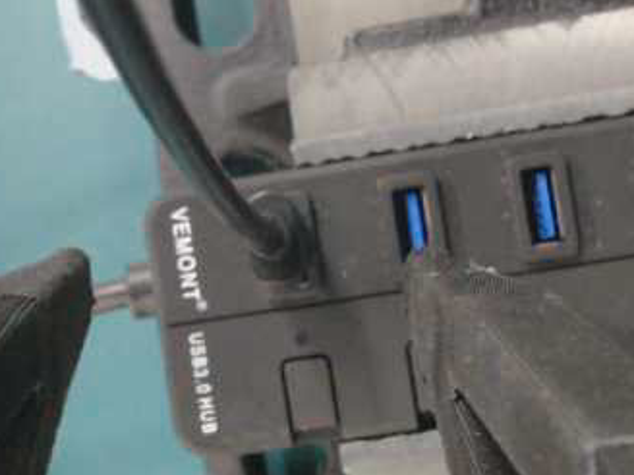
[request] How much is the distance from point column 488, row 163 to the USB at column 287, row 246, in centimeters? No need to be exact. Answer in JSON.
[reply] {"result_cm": 4}
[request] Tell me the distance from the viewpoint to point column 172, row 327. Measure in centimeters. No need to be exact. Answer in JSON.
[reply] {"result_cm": 21}
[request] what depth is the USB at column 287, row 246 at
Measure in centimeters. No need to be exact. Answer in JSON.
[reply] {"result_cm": 19}
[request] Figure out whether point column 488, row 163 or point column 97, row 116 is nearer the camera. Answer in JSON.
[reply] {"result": "point column 488, row 163"}
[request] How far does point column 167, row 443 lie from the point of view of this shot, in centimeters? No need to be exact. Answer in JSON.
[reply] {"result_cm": 26}
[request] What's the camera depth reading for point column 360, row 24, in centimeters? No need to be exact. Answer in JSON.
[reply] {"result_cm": 24}
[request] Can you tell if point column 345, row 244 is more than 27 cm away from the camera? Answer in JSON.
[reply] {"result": false}
